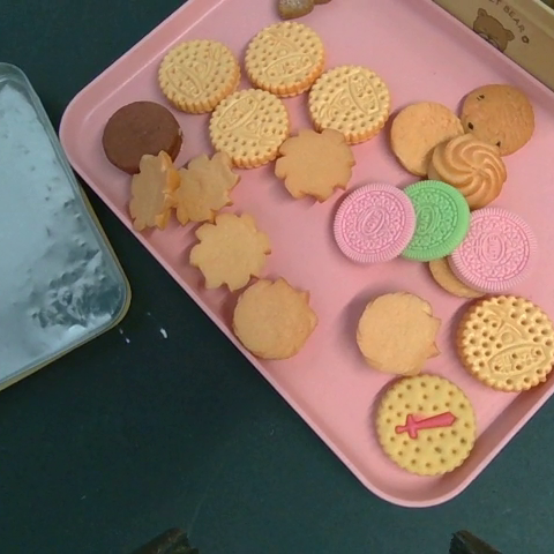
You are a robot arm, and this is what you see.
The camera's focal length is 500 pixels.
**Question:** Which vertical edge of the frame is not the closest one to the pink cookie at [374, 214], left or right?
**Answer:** left

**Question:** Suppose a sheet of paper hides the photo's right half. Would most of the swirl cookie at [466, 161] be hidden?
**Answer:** yes

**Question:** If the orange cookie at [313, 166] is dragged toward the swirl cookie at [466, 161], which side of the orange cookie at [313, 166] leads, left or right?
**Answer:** right

